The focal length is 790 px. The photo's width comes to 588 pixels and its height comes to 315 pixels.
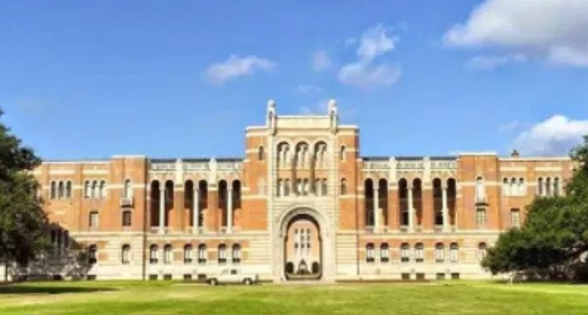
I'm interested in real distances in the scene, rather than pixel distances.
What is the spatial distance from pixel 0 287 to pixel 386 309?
141 ft

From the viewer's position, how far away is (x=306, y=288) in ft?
185

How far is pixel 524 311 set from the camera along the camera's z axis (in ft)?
89.6

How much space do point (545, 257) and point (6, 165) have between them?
50.8 meters

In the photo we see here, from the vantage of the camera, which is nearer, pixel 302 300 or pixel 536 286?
pixel 302 300

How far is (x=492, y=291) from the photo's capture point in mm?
47440

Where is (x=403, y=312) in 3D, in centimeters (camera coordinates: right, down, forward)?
(369, 525, 2701)

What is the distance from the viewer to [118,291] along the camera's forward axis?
171ft

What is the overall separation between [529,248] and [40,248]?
4546 centimetres

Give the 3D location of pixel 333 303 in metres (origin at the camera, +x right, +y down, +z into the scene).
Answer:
(1.64, 6.11, 33.28)

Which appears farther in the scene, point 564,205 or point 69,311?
point 564,205

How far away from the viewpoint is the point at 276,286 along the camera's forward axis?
2727 inches

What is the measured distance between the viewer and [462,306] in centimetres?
3061

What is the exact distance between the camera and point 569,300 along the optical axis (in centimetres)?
3471

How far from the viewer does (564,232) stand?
243ft

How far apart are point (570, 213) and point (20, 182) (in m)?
46.7

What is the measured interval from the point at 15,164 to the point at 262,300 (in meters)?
37.1

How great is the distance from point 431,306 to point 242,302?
8.72 meters

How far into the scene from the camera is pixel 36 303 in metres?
35.1

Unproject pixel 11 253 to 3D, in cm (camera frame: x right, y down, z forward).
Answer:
(-2173, 735, 6059)

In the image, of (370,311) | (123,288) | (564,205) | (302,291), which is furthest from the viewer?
(564,205)

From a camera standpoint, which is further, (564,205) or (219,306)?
(564,205)

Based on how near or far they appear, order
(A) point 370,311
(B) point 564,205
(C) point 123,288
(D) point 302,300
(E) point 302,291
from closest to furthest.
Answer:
(A) point 370,311, (D) point 302,300, (E) point 302,291, (C) point 123,288, (B) point 564,205
